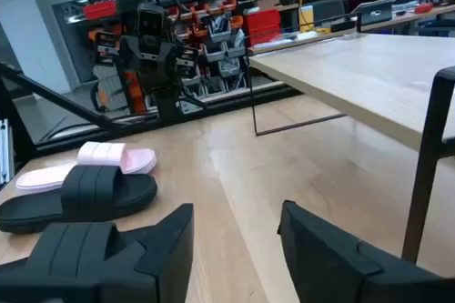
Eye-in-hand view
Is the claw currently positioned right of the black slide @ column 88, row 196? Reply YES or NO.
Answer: YES
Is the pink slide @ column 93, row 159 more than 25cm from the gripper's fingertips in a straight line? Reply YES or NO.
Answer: YES
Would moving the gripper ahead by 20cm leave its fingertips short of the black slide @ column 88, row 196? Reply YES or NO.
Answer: YES
